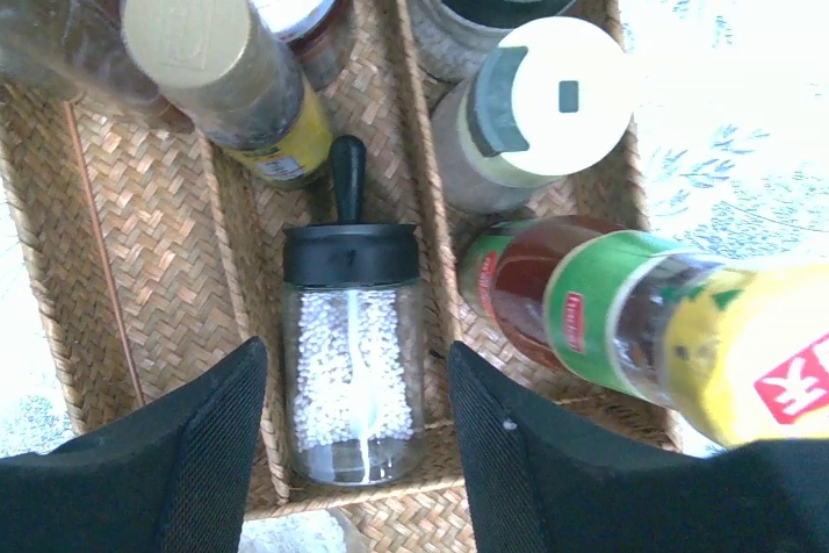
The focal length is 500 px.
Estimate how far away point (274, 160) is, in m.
0.177
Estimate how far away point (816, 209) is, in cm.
25.2
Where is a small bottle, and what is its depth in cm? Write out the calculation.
Location: (644, 314)
Edges: (648, 400), (678, 244)
Size in pixels = √((678 - 648)² + (400 - 244)²) = 159 px
Actual size ≈ 3.5 cm
Depth = focal length · actual size / size in pixels = 500 · 3.5 / 159 = 11.0 cm
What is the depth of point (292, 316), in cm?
22.2
